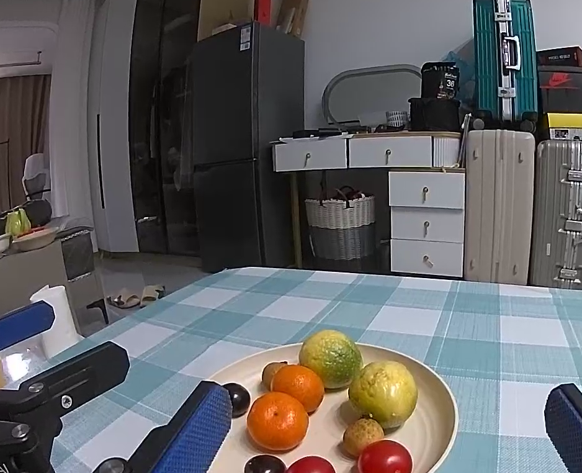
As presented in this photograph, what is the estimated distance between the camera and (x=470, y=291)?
1.623ft

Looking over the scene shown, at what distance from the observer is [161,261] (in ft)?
9.370

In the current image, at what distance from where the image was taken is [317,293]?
1.797 feet

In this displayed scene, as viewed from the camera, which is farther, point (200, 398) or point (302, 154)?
point (302, 154)

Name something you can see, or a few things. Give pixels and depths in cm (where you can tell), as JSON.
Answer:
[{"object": "checked counter", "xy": [495, 338], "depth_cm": 35.4}, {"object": "plate", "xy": [433, 450]}]

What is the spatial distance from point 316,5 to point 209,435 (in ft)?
8.754

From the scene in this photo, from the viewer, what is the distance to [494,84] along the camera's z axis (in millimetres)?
1388

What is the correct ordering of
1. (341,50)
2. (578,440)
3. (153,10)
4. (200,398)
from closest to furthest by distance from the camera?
(578,440), (200,398), (341,50), (153,10)

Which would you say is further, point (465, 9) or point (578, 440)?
point (465, 9)

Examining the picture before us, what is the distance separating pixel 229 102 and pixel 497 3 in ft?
4.816

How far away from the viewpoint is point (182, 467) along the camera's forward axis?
0.258 ft

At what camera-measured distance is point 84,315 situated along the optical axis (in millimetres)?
1619

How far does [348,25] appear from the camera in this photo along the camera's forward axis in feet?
7.001

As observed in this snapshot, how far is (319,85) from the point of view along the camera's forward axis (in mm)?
2303

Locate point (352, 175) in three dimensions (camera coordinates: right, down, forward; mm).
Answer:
(333, -341, 2089)

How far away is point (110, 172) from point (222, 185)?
142.3cm

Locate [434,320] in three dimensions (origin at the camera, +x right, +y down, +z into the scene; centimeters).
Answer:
(16.7, 9.9, 41.9)

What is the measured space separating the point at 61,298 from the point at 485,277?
158.1 centimetres
